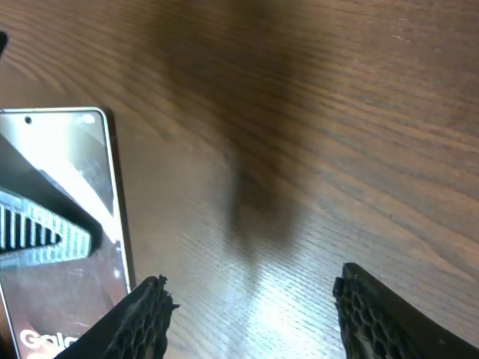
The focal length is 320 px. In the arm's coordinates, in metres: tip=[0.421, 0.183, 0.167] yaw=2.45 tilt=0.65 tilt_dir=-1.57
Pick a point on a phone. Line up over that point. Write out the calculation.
Phone: at (56, 143)
Where the gripper would land: (338, 234)
Error right in the image ≈ -0.096 m
Error up in the image ≈ 0.053 m
Image right, in the arm's axes = (cos(yaw), sin(yaw)) = (cos(2.45), sin(2.45)) = (-0.770, 0.638)
Image up, in the arm's axes = (-sin(yaw), cos(yaw)) = (-0.638, -0.770)
Move = error right × image right + error up × image up = -0.096 × (-0.770, 0.638) + 0.053 × (-0.638, -0.770) = (0.040, -0.102) m
New position = tip + move = (0.421, 0.183) + (0.040, -0.102) = (0.461, 0.081) m
Distance to move = √(0.040² + (-0.102)²) = 0.110 m
Lined up before the move (within 0.02 m)? 0.110 ≥ 0.02, so no
